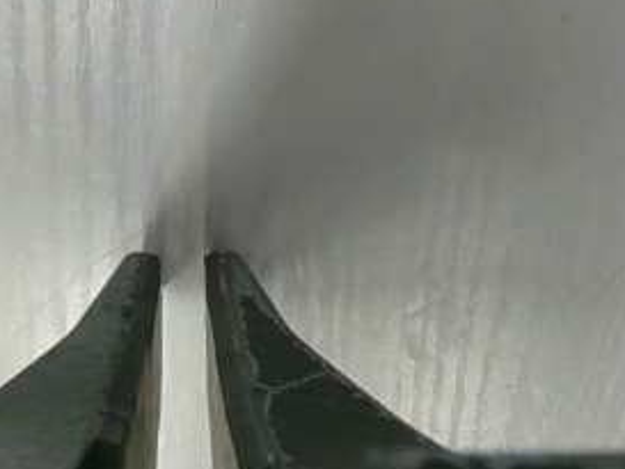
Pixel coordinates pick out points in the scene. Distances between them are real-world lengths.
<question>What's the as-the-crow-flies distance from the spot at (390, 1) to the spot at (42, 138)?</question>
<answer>Somewhere around 0.054 m.</answer>
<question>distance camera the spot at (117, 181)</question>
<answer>The spot at (117, 181) sits about 0.143 m away.</answer>
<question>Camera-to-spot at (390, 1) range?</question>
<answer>Roughly 0.122 m.</answer>
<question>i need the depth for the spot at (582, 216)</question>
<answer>About 0.139 m from the camera.</answer>
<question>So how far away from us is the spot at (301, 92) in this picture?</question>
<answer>Around 0.131 m.</answer>
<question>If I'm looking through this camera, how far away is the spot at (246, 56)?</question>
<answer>About 0.128 m.</answer>
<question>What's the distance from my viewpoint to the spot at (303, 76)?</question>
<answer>I'd estimate 0.130 m.</answer>
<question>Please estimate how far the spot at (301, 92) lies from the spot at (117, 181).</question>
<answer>That's roughly 0.031 m.</answer>
